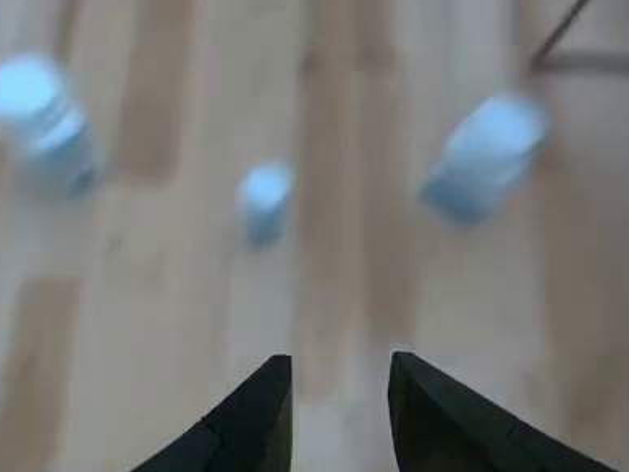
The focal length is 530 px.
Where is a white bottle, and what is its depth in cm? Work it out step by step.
Position in the image: (29, 101)
Edge pixels: (9, 60), (76, 193)
Size in the image = √((76 − 9)² + (193 − 60)²) = 149 px
Actual size ≈ 8.8 cm
Depth = focal length × actual size / size in the image = 530 × 8.8 / 149 = 31.3 cm
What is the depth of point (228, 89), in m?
0.402
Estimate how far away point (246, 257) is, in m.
0.357
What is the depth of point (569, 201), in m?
0.390
